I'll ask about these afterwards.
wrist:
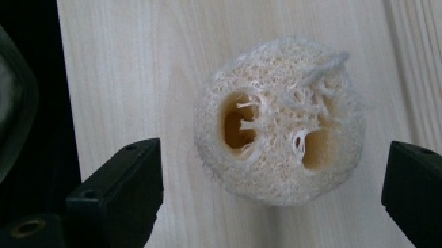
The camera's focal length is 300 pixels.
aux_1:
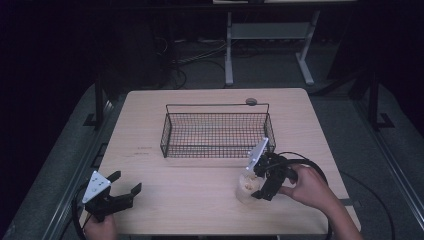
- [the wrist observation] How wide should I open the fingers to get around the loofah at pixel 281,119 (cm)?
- 6.1 cm
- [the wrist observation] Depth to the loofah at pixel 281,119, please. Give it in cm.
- 10.7 cm
